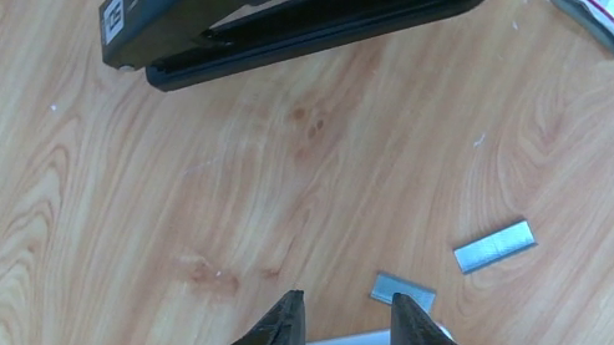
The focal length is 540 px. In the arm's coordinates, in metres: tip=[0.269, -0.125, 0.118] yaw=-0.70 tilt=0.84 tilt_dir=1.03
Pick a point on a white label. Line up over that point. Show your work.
White label: pixel (115, 9)
Where the gripper would land: (386, 263)
Error right in the picture: about -0.094 m
Error up in the picture: about 0.098 m
Picture right, in the arm's axes = (cos(yaw), sin(yaw)) = (cos(-0.70), sin(-0.70)) = (0.765, -0.644)
Picture up, in the arm's axes = (-sin(yaw), cos(yaw)) = (0.644, 0.765)
Move = error right * picture right + error up * picture up = -0.094 * (0.765, -0.644) + 0.098 * (0.644, 0.765) = (-0.009, 0.136) m
Goal = tip + move = (0.269, -0.125) + (-0.009, 0.136) = (0.260, 0.011) m
Length of the move = sqrt((-0.009)^2 + 0.136^2) = 0.136 m
Lined up before moving (within 0.02 m)? 0.136 >= 0.02, so no
